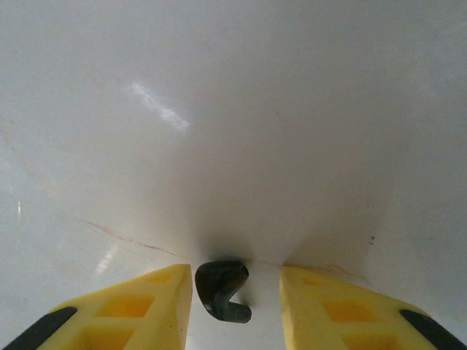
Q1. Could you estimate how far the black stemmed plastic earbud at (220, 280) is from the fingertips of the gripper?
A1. Approximately 10 millimeters.

